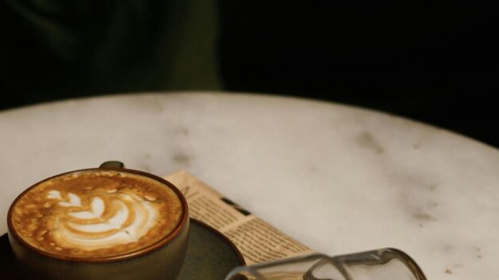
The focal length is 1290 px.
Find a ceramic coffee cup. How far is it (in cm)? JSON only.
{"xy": [99, 241], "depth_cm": 68.2}
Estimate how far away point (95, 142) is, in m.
0.922
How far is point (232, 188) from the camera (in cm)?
87.1
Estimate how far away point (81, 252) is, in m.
0.674
